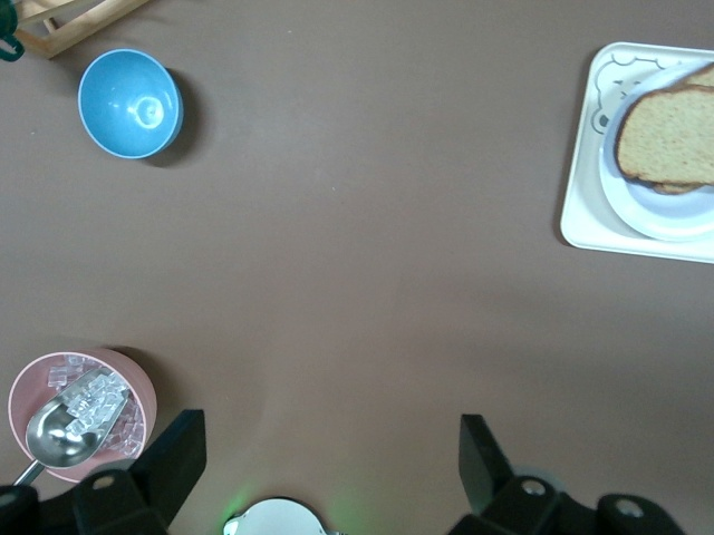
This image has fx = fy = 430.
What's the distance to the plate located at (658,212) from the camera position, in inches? Roughly 23.2in.
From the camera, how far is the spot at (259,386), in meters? The camera is 0.669m from the spot at (259,386).
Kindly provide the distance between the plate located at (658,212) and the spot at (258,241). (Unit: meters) Approximately 0.562m.
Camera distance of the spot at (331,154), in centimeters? 60.2cm or so.
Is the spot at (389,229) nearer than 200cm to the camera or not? Yes
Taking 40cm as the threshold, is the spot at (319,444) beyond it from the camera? Yes
